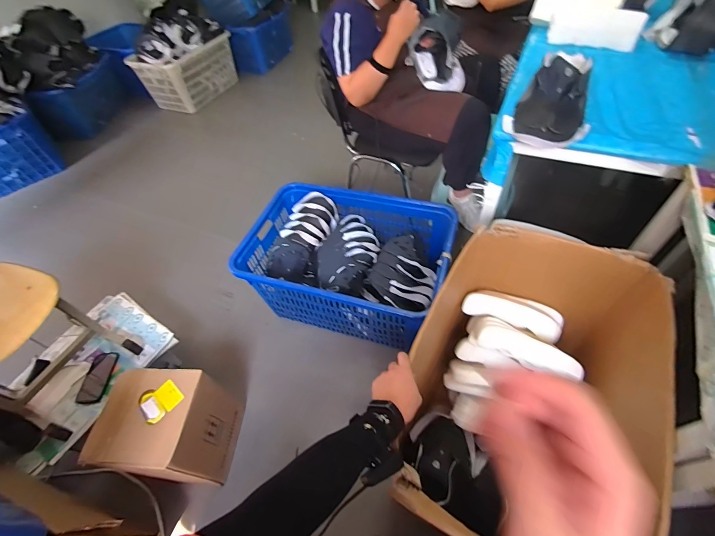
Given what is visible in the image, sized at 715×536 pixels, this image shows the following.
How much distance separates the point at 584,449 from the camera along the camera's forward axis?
0.179 metres

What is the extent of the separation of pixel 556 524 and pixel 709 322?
2.035 ft

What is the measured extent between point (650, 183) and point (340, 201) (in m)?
1.539

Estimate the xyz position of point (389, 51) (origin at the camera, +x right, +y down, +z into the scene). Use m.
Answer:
(0.110, -0.737, 1.138)

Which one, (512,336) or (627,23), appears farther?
(627,23)

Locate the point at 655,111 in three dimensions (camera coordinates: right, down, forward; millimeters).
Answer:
(781, -410, 877)

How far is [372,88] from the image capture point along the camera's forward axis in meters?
1.226

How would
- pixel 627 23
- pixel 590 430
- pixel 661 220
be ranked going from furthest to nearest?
pixel 627 23 > pixel 661 220 > pixel 590 430

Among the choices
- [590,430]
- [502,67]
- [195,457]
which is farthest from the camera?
[502,67]

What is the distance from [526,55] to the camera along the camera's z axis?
116.3 cm

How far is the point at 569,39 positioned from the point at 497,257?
821mm

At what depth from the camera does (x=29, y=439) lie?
1.022 metres

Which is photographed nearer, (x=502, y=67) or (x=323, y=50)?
(x=323, y=50)

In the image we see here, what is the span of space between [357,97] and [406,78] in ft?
0.652

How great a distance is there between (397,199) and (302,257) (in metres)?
0.458

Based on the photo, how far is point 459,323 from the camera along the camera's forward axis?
109.4cm

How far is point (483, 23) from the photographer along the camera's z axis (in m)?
1.778

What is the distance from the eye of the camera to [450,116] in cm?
120.2

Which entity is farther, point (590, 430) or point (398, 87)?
point (398, 87)

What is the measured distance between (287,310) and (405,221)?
0.613m

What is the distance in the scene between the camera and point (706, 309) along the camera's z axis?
1.836 feet

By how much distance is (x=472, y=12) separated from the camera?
1789 mm

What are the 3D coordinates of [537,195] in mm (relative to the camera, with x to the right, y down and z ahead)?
(1082, -439, 2011)
